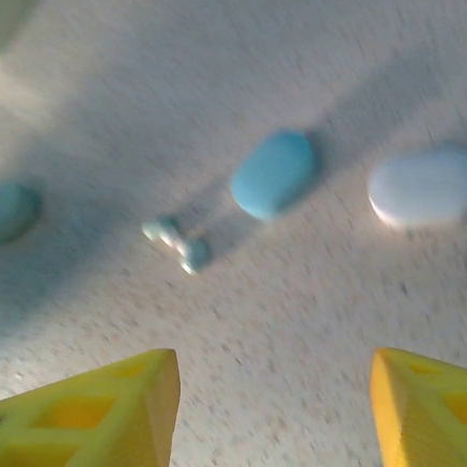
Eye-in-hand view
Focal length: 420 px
Which object has the larger distance to the gripper's fingertips, the closed white case near (426, 185) or the light-blue earbud? Answer: The light-blue earbud.
Taking the closed white case near (426, 185) as the reference point, is the closed light-blue case near (274, 173) to the right or to the left in the picture? Answer: Left.
Hey, if I nudge the gripper 0.31 m forward, are the fingertips going to end up past the closed light-blue case near (274, 173)? Return a boolean. Answer: True
